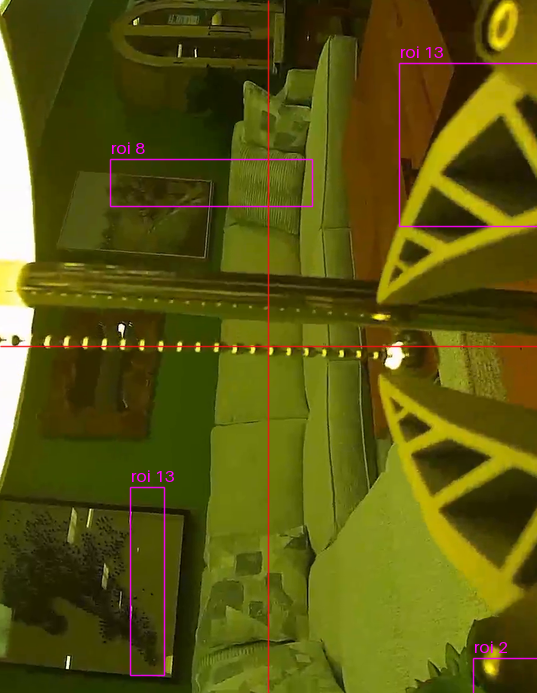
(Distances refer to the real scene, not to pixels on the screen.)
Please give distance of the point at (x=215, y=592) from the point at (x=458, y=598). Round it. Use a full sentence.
The 3D distance between the point at (x=215, y=592) and the point at (x=458, y=598) comes to 5 feet.
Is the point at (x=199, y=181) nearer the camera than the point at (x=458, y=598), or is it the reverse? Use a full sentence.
Between the point at (x=458, y=598) and the point at (x=199, y=181), the nearer to the camera turns out to be the point at (x=458, y=598).
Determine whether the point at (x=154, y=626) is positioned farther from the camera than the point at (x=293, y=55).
no
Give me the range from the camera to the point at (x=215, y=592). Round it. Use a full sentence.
The camera is separated from the point at (x=215, y=592) by 7 feet.
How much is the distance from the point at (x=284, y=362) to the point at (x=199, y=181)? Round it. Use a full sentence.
The straight-line distance between the point at (x=284, y=362) and the point at (x=199, y=181) is 5 feet.
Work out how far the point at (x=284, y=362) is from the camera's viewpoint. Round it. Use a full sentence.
The point at (x=284, y=362) lies at roughly 9 feet from the camera.
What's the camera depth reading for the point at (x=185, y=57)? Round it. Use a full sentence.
The depth at the point at (x=185, y=57) is 13 feet.
